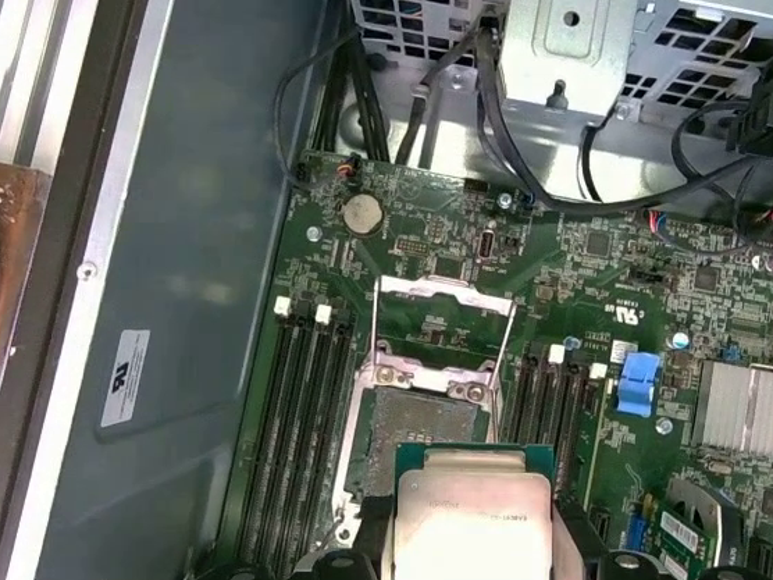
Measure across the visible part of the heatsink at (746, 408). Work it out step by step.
Actual size ≈ 4.2 cm
Edge pixels: (740, 452), (753, 367)
Size in the image = √((753 − 740)² + (452 − 367)²) = 86 px
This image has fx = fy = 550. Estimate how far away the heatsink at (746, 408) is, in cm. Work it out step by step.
Distance from the camera = focal length × actual size / size in the image = 550 × 4.2 / 86 = 26.9 cm
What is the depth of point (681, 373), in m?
0.280
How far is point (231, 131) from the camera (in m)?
0.206
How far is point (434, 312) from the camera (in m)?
0.284
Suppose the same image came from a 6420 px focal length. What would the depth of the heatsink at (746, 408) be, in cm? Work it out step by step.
Distance from the camera = focal length × actual size / size in the image = 6420 × 4.2 / 86 = 313.5 cm
